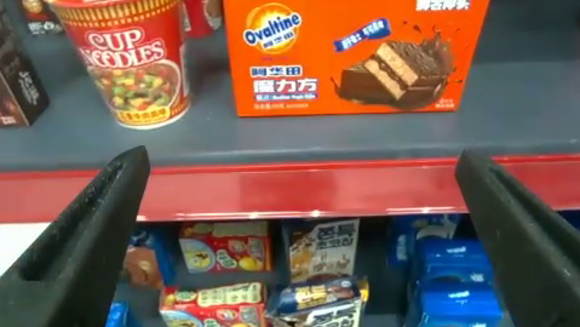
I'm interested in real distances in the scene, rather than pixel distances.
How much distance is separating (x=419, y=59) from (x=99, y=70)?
228 millimetres

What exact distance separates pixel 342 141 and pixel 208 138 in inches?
3.94

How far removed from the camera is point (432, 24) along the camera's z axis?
27.9 centimetres

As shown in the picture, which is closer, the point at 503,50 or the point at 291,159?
the point at 291,159

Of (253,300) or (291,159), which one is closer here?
(291,159)

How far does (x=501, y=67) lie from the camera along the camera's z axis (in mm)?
381

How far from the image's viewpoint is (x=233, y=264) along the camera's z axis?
0.643 m

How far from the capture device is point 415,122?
1.034 ft

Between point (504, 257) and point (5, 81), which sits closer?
point (504, 257)

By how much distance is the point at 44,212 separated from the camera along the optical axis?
0.974 feet

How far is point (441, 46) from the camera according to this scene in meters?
0.289

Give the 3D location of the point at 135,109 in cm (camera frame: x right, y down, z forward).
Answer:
(-11.9, -4.1, 30.3)

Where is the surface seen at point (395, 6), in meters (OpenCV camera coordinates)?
(0.069, -0.102, 0.270)

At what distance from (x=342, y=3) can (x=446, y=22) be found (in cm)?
7.2

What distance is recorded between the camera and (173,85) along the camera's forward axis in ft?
0.996

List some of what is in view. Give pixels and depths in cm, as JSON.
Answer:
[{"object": "noodle cup", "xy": [116, 40], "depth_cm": 26.3}, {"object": "orange box", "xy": [355, 35], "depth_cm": 28.2}]

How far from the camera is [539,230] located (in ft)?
0.300

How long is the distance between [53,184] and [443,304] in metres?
0.456
